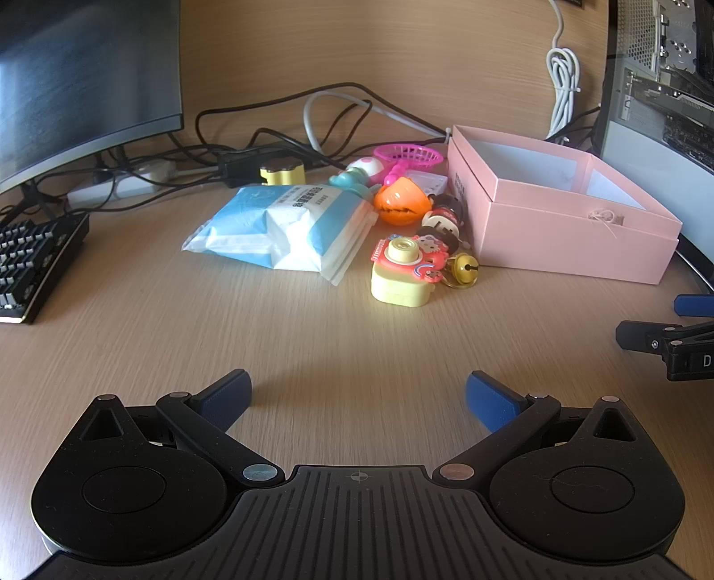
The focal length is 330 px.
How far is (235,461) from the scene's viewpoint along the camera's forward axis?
0.063 meters

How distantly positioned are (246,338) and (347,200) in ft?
0.406

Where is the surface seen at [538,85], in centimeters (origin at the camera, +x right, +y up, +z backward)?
(26.5, 30.6, -36.3)

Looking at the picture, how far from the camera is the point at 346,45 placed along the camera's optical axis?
1.101 feet

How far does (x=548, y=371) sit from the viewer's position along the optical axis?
15.6 centimetres

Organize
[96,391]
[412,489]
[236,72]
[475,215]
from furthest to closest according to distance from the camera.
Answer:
1. [236,72]
2. [475,215]
3. [96,391]
4. [412,489]

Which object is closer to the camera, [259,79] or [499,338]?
[499,338]

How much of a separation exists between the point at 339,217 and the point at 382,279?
0.056m

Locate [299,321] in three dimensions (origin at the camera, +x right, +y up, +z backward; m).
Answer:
(-0.034, -0.016, -0.187)

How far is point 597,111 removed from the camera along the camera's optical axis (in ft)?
1.168

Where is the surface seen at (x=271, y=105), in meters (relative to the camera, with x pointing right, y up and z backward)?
(-0.114, 0.248, -0.379)

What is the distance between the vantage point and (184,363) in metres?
0.160

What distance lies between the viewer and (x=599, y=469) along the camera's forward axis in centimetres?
5.0

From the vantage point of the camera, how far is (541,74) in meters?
0.351

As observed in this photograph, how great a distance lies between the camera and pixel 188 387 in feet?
0.485

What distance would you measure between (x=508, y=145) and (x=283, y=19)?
323 mm

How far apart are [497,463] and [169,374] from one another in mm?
160

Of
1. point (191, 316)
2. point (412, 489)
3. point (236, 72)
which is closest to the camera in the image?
point (412, 489)

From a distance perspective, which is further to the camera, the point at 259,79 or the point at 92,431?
the point at 259,79

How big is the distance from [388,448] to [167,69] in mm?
351

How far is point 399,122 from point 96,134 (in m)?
0.373

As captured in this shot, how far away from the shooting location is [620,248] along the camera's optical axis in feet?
0.667

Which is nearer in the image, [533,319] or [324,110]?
[533,319]
